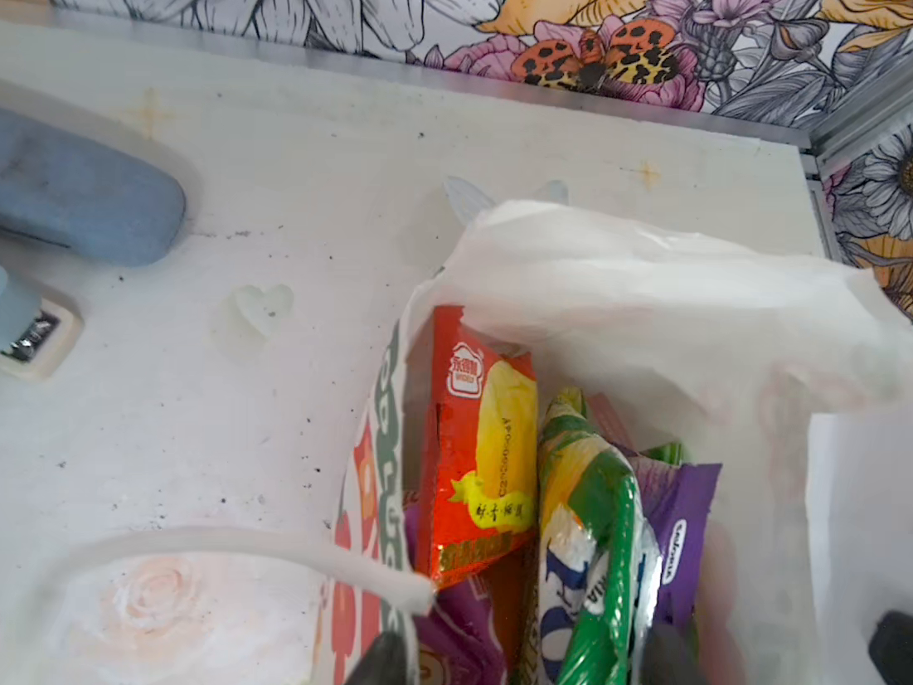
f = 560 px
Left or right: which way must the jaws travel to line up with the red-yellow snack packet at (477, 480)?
Left.
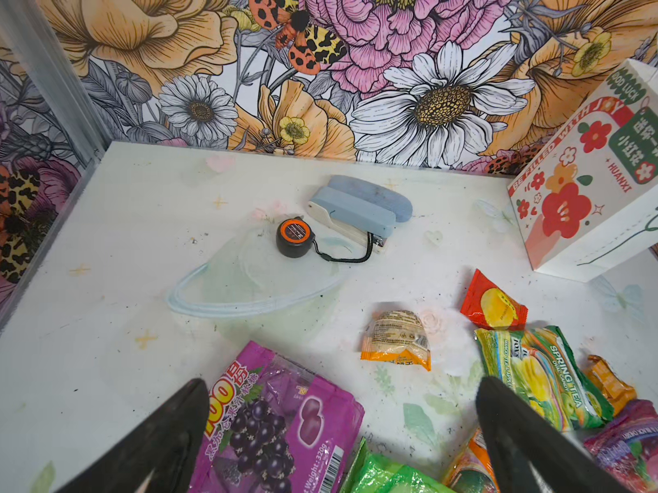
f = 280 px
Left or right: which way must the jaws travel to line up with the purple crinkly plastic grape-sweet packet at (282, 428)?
Left.
